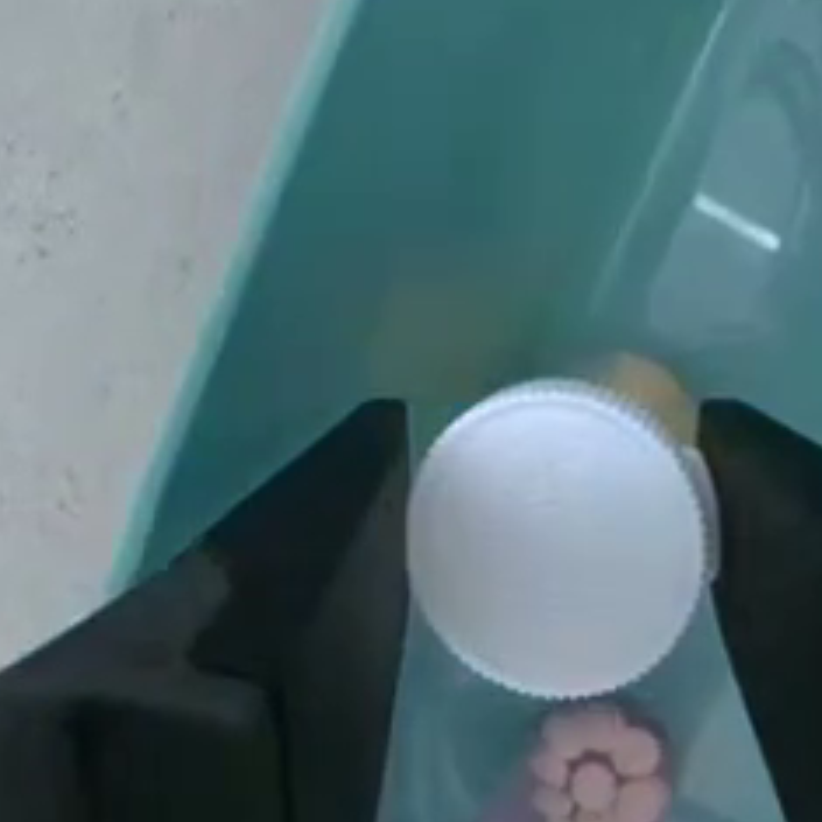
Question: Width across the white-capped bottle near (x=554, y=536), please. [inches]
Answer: 1.0 in

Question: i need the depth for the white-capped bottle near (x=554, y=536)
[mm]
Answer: 96 mm

